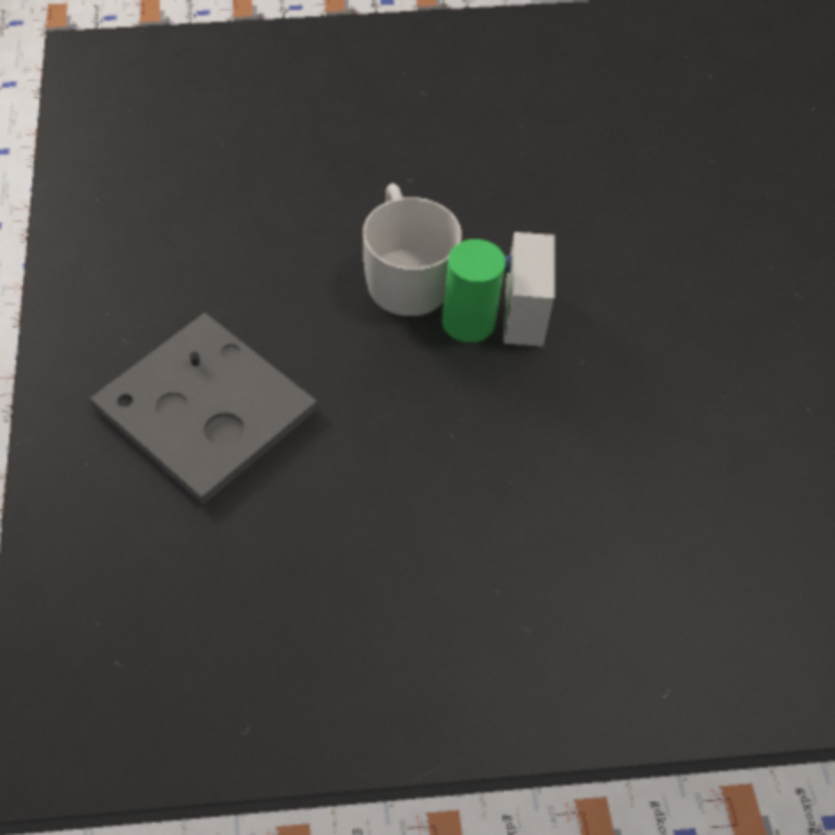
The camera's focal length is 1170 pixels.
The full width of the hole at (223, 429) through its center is 3 cm.
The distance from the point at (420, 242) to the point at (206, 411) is 27 cm.
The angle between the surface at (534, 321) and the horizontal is 90 deg.
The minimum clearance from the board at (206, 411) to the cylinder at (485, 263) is 15 cm.
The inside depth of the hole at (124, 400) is 1 cm.
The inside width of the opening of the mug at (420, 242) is 9 cm.
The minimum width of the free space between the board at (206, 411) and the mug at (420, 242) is 12 cm.
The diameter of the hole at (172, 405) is 3 cm.
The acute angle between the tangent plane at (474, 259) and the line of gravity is 90 deg.
